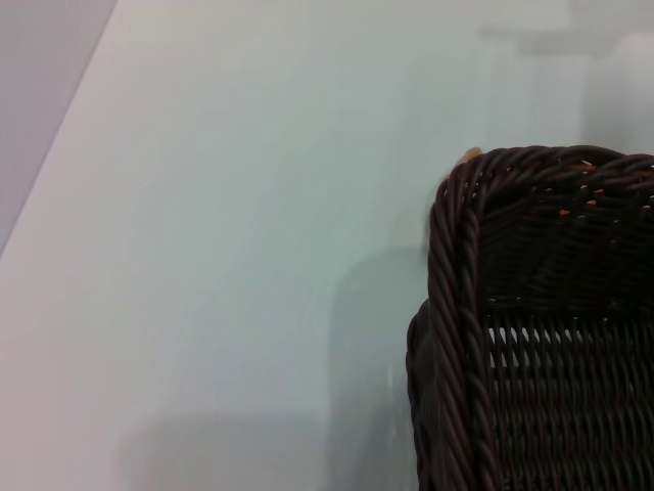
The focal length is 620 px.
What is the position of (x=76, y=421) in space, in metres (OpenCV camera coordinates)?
(-0.144, 0.102, 0.370)

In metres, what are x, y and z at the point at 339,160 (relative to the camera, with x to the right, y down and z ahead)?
(0.014, -0.063, 0.443)

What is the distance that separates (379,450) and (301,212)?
163mm

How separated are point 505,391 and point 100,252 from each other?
0.893ft

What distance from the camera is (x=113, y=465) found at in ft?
1.174

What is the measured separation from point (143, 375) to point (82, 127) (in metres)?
0.195

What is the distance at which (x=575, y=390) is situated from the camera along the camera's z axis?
37.0 centimetres

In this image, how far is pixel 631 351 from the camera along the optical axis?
38.3cm

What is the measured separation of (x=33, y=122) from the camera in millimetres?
432

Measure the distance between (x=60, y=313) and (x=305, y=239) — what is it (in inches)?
6.44

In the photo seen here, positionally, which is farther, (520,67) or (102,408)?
(520,67)

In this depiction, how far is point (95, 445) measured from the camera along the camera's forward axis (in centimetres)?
36.4

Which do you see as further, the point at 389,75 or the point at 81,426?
the point at 389,75

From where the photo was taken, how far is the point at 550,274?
37.0cm

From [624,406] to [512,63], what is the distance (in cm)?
26.8

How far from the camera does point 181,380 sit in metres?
0.378

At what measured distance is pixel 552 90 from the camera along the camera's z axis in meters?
0.479

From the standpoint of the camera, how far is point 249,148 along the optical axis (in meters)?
0.447

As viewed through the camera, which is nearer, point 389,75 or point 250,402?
point 250,402

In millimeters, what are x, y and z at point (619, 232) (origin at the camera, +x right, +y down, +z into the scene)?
(161, -8, 338)

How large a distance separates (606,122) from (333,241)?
227 millimetres
